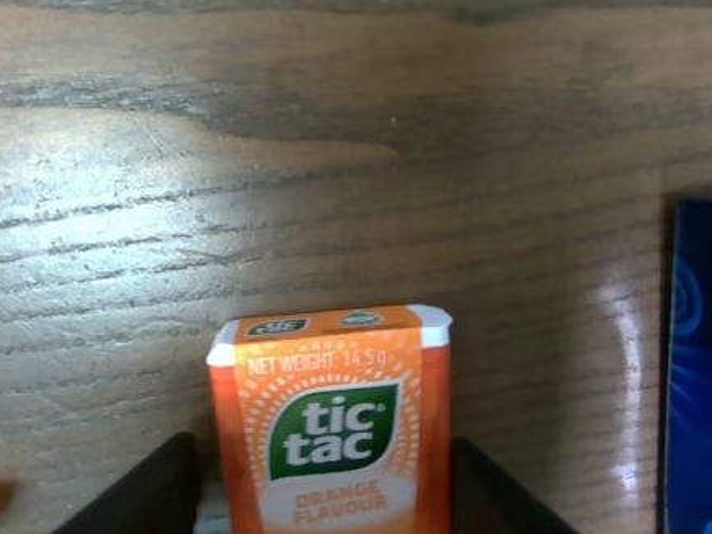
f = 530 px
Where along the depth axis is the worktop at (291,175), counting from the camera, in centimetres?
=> about 9.1 centimetres
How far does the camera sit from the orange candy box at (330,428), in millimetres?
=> about 80 millimetres
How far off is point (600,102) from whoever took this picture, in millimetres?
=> about 98 millimetres
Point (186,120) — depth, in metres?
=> about 0.087 metres
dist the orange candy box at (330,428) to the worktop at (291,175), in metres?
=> about 0.042 metres
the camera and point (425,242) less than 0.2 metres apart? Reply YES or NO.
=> YES
